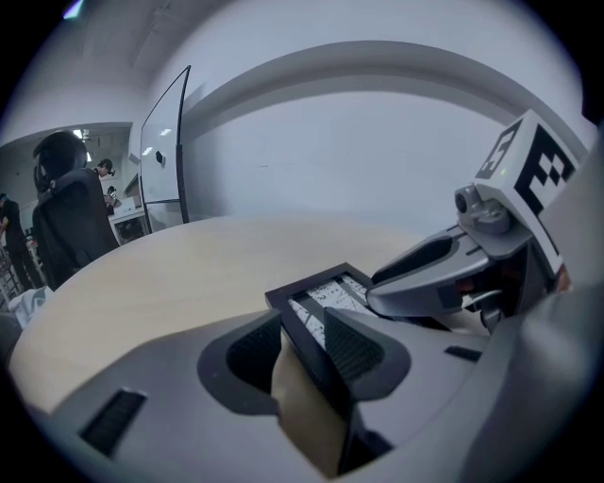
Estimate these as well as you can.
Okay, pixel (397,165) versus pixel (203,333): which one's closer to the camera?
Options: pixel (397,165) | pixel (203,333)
pixel (203,333)
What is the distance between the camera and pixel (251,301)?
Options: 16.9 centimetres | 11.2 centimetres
16.9 centimetres
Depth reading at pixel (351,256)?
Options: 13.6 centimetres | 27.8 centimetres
27.8 centimetres
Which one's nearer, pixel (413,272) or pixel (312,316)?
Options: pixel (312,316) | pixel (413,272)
pixel (413,272)
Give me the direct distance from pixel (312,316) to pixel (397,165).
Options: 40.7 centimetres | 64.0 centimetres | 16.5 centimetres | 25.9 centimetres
64.0 centimetres
